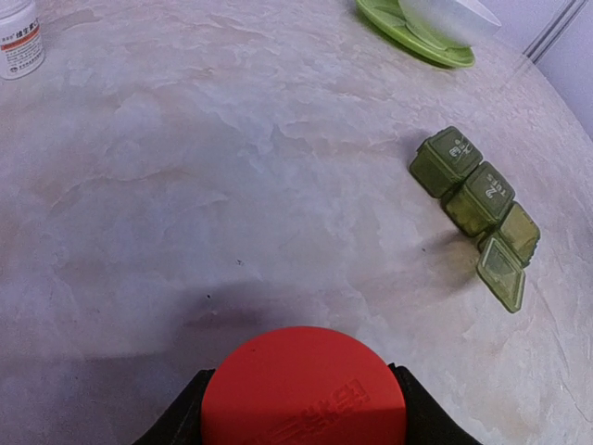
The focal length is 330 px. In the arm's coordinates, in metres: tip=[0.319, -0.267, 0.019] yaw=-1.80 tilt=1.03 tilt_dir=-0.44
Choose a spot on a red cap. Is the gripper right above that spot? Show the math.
Red cap: pixel (297, 385)
Going straight down, the gripper lands at: (301, 385)
Error right in the picture ≈ -0.010 m
Error up in the picture ≈ -0.002 m
Picture right, in the arm's axes = (cos(yaw), sin(yaw)) = (cos(-1.80), sin(-1.80)) = (-0.227, -0.974)
Picture up, in the arm's axes = (-sin(yaw), cos(yaw)) = (0.974, -0.227)
Move = error right * picture right + error up * picture up = -0.010 * (-0.227, -0.974) + (-0.002) * (0.974, -0.227) = (0.000, 0.010) m
New position = tip + move = (0.319, -0.267) + (0.000, 0.010) = (0.319, -0.257) m
Length of the move = sqrt(0.000^2 + 0.010^2) = 0.010 m
Lined up (within 0.02 m)? 0.010 < 0.02, so yes
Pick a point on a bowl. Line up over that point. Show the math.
Bowl: pixel (447, 23)
Going straight down, the gripper lands at: (301, 385)
Error right in the picture ≈ 0.137 m
Error up in the picture ≈ 0.276 m
Picture right, in the arm's axes = (cos(yaw), sin(yaw)) = (cos(-1.80), sin(-1.80)) = (-0.227, -0.974)
Picture up, in the arm's axes = (-sin(yaw), cos(yaw)) = (0.974, -0.227)
Move = error right * picture right + error up * picture up = 0.137 * (-0.227, -0.974) + 0.276 * (0.974, -0.227) = (0.238, -0.196) m
New position = tip + move = (0.319, -0.267) + (0.238, -0.196) = (0.557, -0.463) m
Length of the move = sqrt(0.238^2 + (-0.196)^2) = 0.308 m
Already lined up (within 0.02 m)? 0.308 >= 0.02, so no
